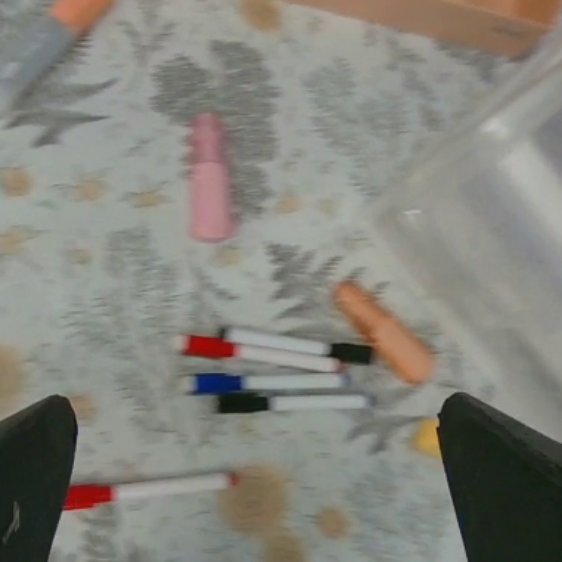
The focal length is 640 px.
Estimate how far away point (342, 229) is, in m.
0.442
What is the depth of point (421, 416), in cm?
43.8
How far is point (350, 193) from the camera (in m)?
0.448
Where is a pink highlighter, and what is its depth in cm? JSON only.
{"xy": [213, 227], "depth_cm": 39.7}
